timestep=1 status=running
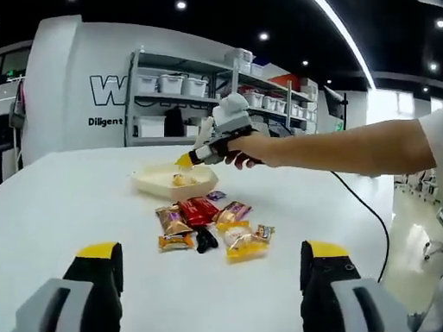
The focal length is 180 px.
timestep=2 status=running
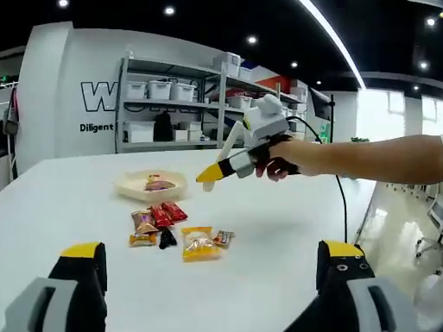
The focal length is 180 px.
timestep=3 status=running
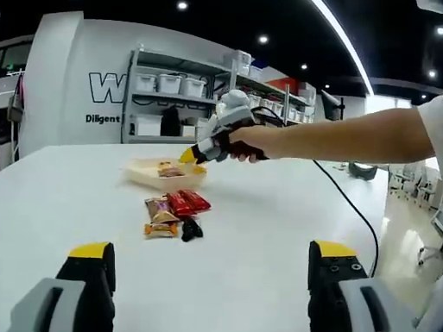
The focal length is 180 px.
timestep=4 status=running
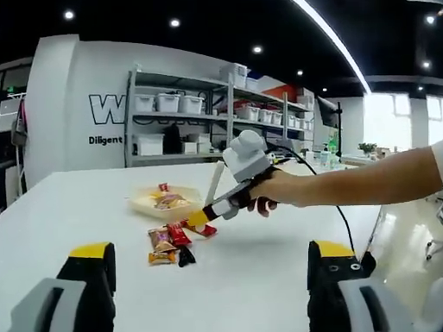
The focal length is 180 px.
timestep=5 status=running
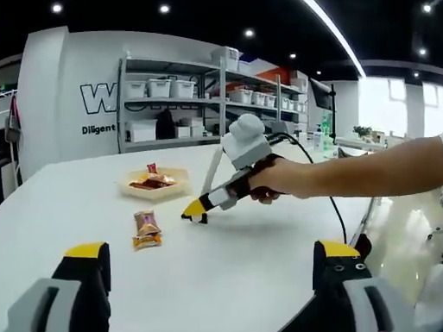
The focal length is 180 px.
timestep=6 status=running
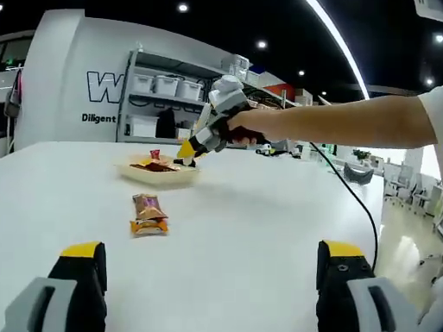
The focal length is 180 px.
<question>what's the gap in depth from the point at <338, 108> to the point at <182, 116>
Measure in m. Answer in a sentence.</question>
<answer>Depth difference is 2.68 metres.</answer>
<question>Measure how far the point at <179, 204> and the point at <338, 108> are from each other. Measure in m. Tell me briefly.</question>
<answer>About 0.32 metres, straight-line.</answer>
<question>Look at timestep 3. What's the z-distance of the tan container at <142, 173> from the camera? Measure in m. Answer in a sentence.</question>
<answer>That's 0.37 metres.</answer>
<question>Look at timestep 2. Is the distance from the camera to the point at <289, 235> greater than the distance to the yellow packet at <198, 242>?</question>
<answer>yes</answer>
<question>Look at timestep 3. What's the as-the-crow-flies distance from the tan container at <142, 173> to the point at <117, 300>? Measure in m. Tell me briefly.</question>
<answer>Around 0.30 metres, point to point.</answer>
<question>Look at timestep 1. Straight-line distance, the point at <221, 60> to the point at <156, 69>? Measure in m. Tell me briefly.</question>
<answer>Roughly 1.33 metres.</answer>
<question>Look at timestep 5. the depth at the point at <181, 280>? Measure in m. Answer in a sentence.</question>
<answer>The camera is 0.19 metres from the point at <181, 280>.</answer>
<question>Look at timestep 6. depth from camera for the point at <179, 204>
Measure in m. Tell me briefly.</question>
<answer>Around 0.30 metres.</answer>
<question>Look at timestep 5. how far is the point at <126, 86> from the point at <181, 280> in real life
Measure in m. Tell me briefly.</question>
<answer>Approximately 2.39 metres.</answer>
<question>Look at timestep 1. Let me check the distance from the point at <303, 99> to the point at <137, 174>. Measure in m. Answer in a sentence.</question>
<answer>It's about 4.30 metres.</answer>
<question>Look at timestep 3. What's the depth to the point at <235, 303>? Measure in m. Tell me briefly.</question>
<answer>0.13 metres or so.</answer>
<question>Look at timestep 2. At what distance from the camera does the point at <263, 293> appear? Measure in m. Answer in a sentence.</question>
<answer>I'd say 0.18 metres.</answer>
